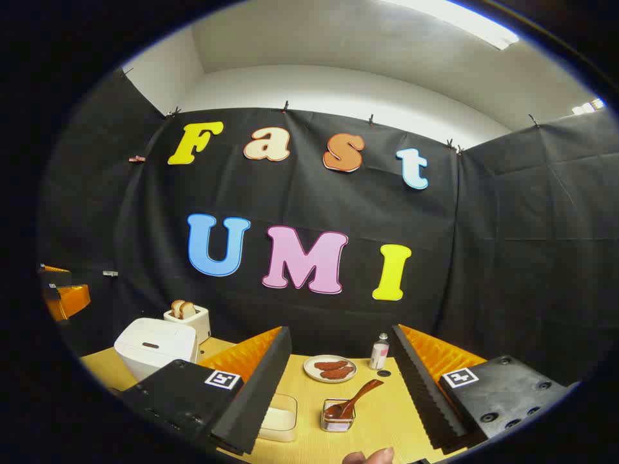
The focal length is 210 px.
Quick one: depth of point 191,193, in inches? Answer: 36 inches
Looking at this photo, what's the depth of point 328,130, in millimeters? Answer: 1029 millimeters
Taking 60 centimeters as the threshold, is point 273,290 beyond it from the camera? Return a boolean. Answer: true
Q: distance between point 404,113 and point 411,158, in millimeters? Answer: 691 millimeters
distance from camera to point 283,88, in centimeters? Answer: 110 centimeters
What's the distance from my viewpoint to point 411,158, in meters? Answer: 1.03 meters
